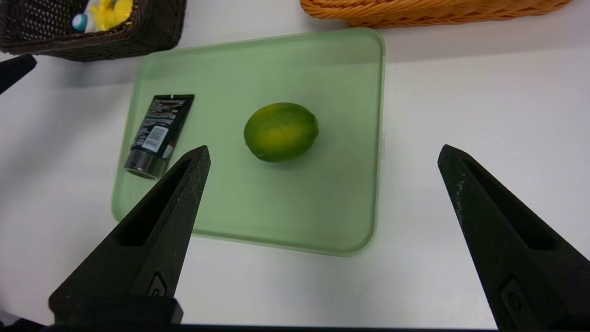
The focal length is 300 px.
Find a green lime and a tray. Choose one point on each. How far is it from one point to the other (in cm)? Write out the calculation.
Green lime: at (281, 129), depth: about 31.1 cm
Tray: at (297, 204), depth: about 35.4 cm
Gap in the image plane: about 8.4 cm
Depth gap = 35.4 - 31.1 = 4.3 cm
Total distance = sqrt(gap in the image plane^2 + depth gap^2) = sqrt(8.4^2 + 4.3^2) = 9.4 cm
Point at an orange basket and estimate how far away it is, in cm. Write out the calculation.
Position in the image: (416, 15)
Edges: (308, 14), (545, 14)
Size in the image = 545 - 308 = 237 px
Real size: about 24.1 cm
Depth = focal length * real size / size in the image = 300 * 24.1 / 237 = 30.5 cm
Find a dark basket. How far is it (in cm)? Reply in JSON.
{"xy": [136, 37], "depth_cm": 39.7}
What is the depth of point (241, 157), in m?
0.392
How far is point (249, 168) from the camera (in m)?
0.385
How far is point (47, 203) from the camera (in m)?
0.503
